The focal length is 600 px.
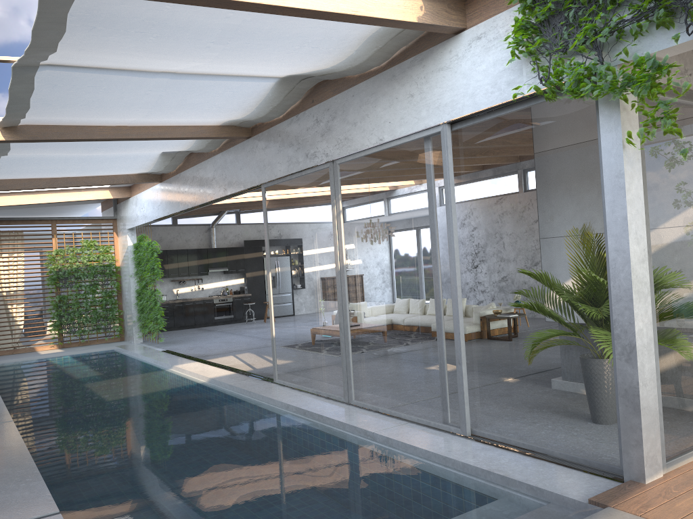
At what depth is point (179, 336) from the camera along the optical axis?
15.2 metres

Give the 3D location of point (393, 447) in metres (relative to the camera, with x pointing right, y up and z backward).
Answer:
(0.41, -1.64, -5.23)

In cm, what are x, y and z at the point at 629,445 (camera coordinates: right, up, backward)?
(186, -122, -393)

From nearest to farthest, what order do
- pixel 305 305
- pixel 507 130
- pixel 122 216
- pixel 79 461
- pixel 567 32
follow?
pixel 567 32 → pixel 507 130 → pixel 79 461 → pixel 305 305 → pixel 122 216

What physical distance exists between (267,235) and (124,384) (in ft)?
11.2

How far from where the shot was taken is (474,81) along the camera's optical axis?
193 inches

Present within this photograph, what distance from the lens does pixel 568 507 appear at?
3795 mm

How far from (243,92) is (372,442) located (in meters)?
4.03

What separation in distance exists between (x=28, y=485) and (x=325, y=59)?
4.37 meters

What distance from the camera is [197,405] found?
293 inches

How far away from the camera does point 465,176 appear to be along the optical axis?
5163 mm

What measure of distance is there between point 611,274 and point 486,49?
6.68 ft

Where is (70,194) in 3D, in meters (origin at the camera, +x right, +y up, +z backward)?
(-6.09, 1.43, -13.26)

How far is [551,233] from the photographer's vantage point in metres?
4.46

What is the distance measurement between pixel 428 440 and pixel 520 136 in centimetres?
266

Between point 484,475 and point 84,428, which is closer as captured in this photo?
point 484,475

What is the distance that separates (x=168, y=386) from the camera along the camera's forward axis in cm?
883

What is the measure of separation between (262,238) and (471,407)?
1459 cm

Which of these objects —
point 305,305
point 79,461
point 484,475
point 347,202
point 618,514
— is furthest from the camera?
point 305,305

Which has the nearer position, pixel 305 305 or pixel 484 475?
pixel 484 475

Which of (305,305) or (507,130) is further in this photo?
(305,305)

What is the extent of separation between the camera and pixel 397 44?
5.53 m

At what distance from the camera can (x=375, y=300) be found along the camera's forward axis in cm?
619
